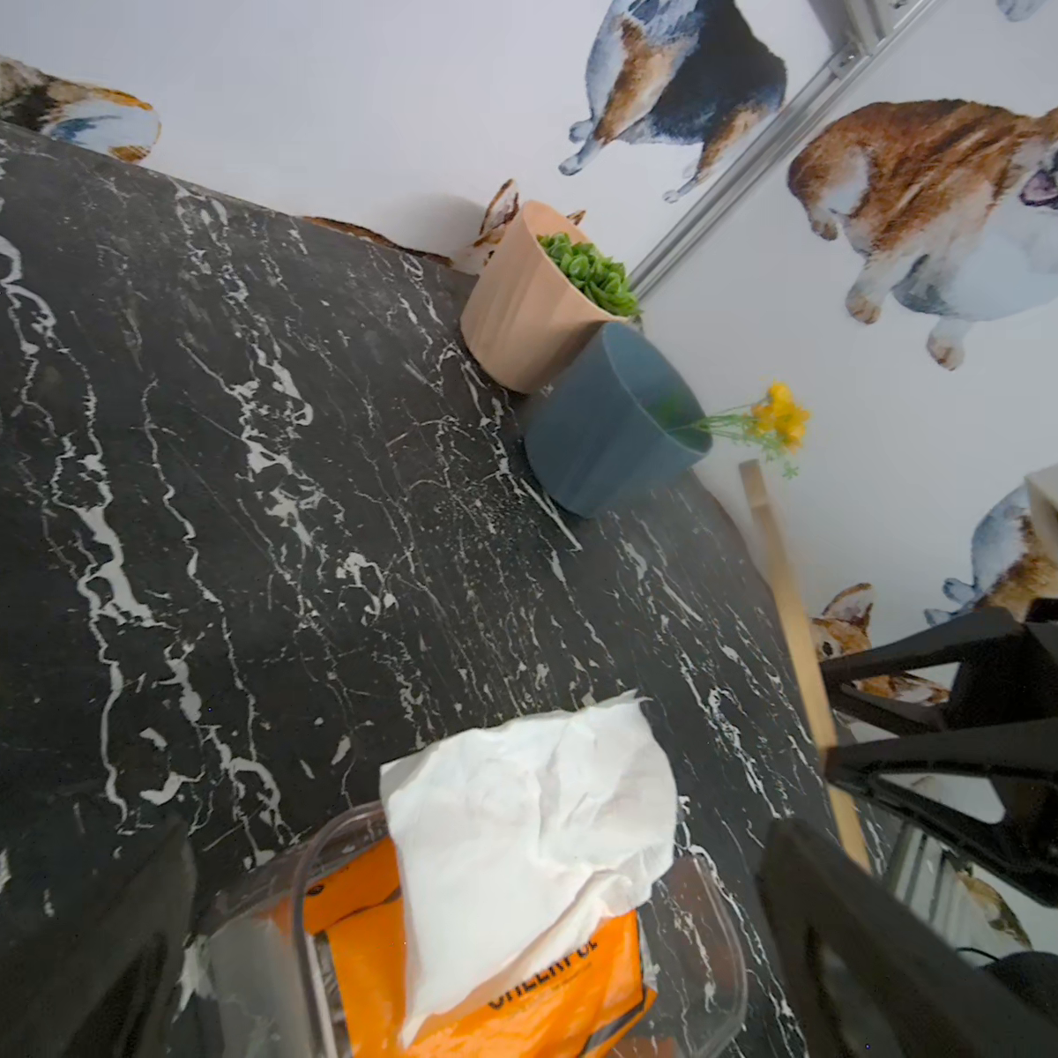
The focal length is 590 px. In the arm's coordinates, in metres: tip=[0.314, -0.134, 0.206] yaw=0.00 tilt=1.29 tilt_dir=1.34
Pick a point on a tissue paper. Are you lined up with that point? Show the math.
Tissue paper: pixel (532, 809)
Where the gripper would land if lowered straight down: (153, 986)
Gap right in the image ≈ 0.084 m
Gap up in the image ≈ 0.043 m
Image right, in the arm's axes = (cos(yaw), sin(yaw)) = (cos(0.00), sin(0.00)) = (1.000, 0.000)
Image up, in the arm's axes = (-sin(yaw), cos(yaw)) = (0.000, 1.000)
Move = gap right × image right + gap up × image up = 0.084 × (1.000, 0.000) + 0.043 × (0.000, 1.000) = (0.084, 0.043) m
New position = tip + move = (0.314, -0.134) + (0.084, 0.043) = (0.398, -0.091) m
Distance to move = √(0.084² + 0.043²) = 0.094 m
Lined up (within 0.02 m)? 0.094 ≥ 0.02, so no
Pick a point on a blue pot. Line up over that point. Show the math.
Blue pot: pixel (607, 438)
Where the gripper would land if lowered straight down: (153, 986)
Gap right in the image ≈ 0.203 m
Gap up in the image ≈ 0.336 m
Image right, in the arm's axes = (cos(yaw), sin(yaw)) = (cos(0.00), sin(0.00)) = (1.000, 0.000)
Image up, in the arm's axes = (-sin(yaw), cos(yaw)) = (0.000, 1.000)
Move = gap right × image right + gap up × image up = 0.203 × (1.000, 0.000) + 0.336 × (0.000, 1.000) = (0.203, 0.336) m
New position = tip + move = (0.314, -0.134) + (0.203, 0.336) = (0.517, 0.202) m
Distance to move = √(0.203² + 0.336²) = 0.393 m
Already lined up (within 0.02 m)? 0.393 ≥ 0.02, so no
